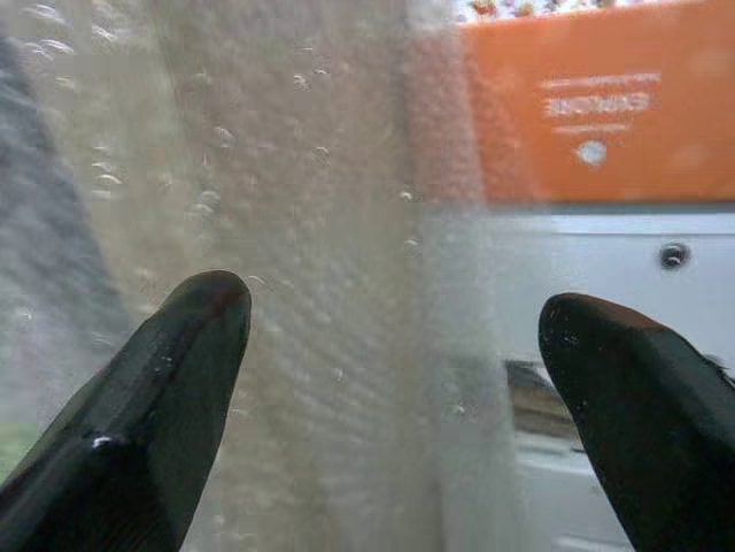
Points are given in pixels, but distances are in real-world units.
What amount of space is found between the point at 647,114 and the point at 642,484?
0.331 meters

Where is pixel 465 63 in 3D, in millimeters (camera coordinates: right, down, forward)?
(65, -145, 320)

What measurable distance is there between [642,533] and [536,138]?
1.043ft

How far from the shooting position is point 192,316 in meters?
0.074

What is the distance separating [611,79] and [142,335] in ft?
1.138

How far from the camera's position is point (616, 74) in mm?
316

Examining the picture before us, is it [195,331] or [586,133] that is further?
[586,133]

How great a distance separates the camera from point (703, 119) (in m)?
0.320

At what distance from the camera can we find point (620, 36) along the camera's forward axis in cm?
30.4

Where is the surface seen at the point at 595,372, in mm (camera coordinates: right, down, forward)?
(39, 16, 81)

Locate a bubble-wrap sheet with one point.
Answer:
(323, 231)

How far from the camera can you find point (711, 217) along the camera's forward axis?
14.09 inches

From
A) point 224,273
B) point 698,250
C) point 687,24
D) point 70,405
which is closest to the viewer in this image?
point 70,405

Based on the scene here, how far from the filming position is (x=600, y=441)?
8.0cm

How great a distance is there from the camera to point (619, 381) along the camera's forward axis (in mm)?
73

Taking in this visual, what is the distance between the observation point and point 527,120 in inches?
13.28

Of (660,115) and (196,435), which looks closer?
(196,435)

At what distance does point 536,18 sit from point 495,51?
31mm
